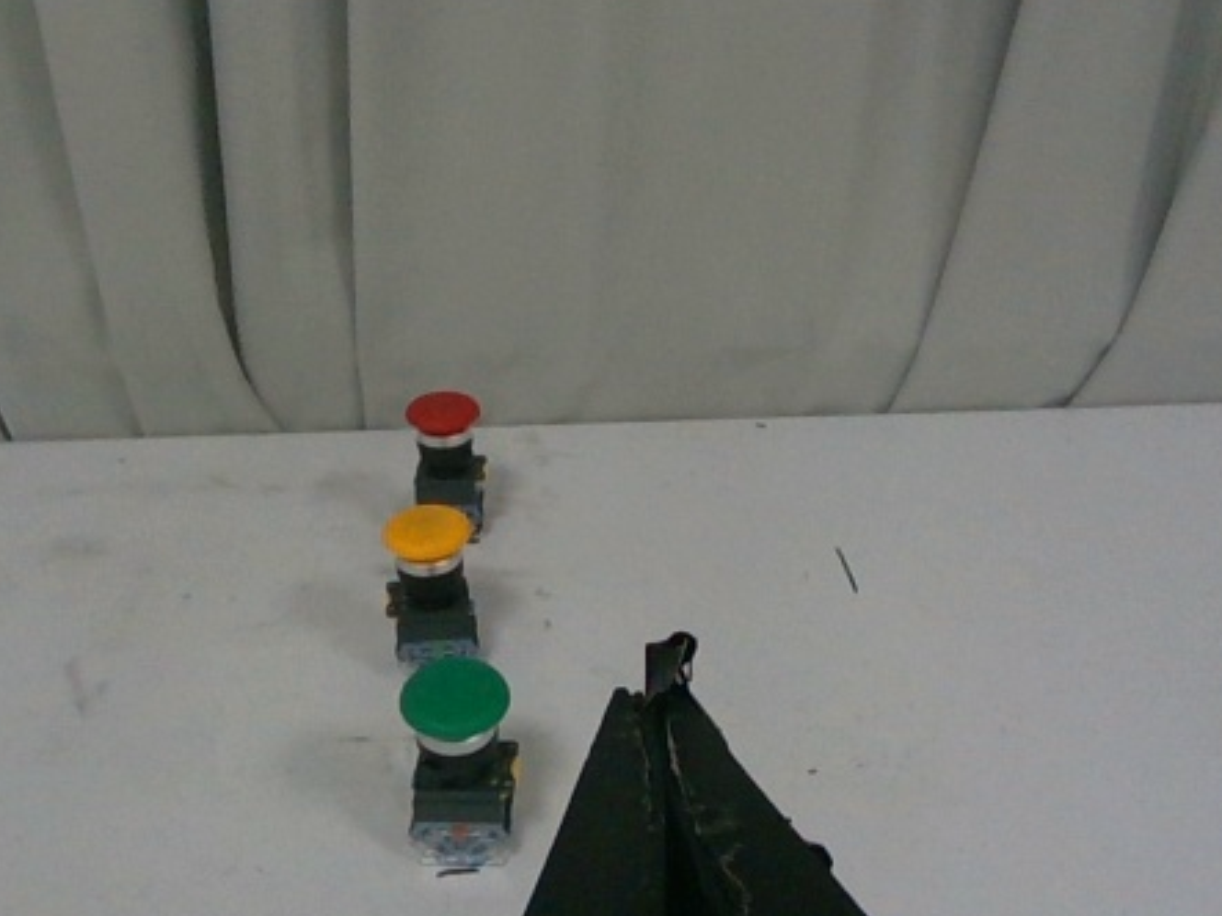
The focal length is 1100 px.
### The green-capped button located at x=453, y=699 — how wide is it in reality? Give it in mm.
roughly 37 millimetres

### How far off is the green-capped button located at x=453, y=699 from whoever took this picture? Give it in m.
roughly 0.377 metres

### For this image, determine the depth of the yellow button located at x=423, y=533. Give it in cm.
roughly 46.5 centimetres

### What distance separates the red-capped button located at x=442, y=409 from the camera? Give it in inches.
roughly 22.3 inches

